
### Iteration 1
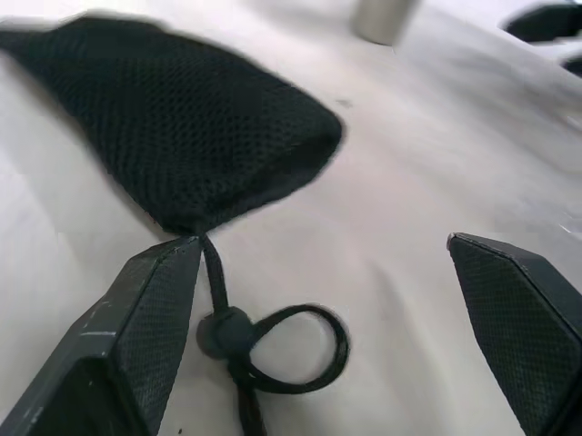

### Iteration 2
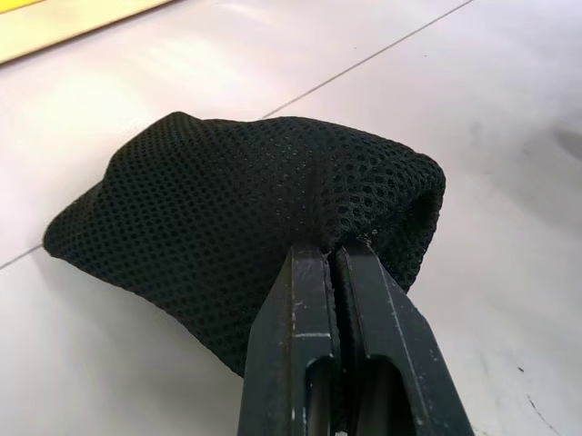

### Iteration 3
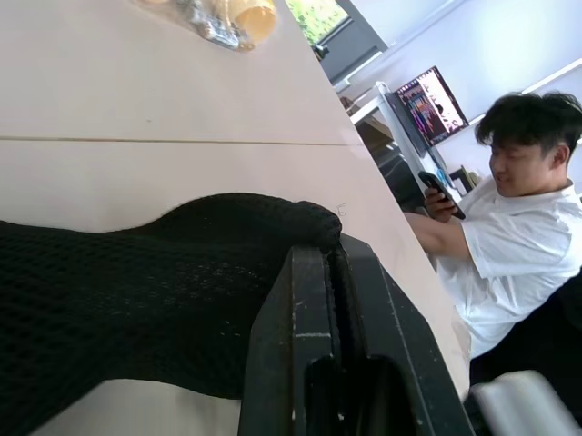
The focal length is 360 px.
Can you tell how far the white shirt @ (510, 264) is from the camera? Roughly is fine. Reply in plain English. 88 centimeters.
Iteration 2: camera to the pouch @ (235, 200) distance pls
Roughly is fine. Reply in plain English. I'd estimate 12 centimeters.
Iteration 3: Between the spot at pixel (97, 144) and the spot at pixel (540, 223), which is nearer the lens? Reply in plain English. The spot at pixel (97, 144) is closer to the camera.
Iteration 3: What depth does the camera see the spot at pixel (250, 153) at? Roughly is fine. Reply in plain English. Close to 30 centimeters.
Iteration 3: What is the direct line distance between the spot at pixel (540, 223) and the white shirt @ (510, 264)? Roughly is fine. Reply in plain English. Best guess: 12 centimeters.
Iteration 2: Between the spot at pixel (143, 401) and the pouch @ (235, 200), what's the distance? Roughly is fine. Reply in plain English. The distance is about 7 centimeters.
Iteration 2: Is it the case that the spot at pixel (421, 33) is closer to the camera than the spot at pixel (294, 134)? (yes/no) no
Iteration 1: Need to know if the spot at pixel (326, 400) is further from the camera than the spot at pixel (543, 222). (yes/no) no
